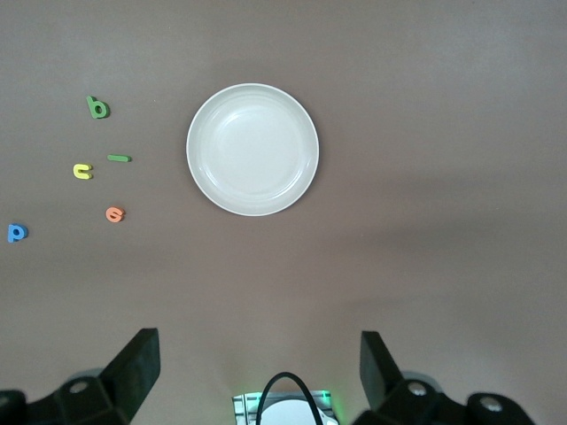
Tell me by how much the surface at 30,204 is farther from the camera than the surface at 137,336.
The gap is 0.421 m.
depth from camera for the surface at 91,166
Maybe 0.542 m.
Pick the nearer of the surface at 65,168 and the surface at 407,326.
The surface at 65,168, I think.
